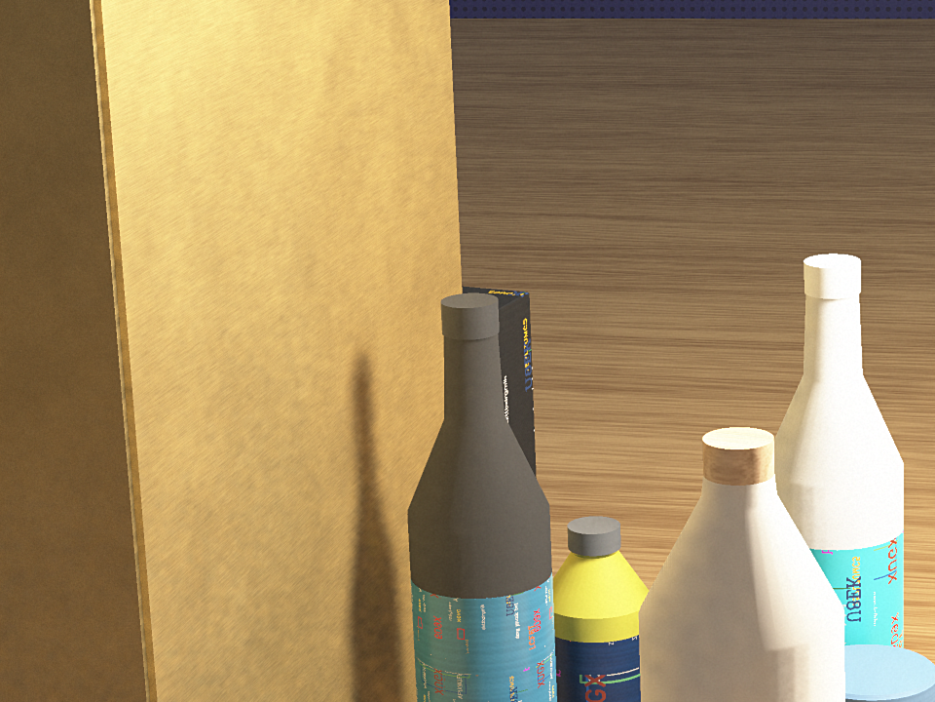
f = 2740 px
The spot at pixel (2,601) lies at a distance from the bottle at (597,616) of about 0.42 m.
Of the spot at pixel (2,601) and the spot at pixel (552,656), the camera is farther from the spot at pixel (552,656).
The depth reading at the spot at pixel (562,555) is 1.92 m.
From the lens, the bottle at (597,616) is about 1.53 m away.
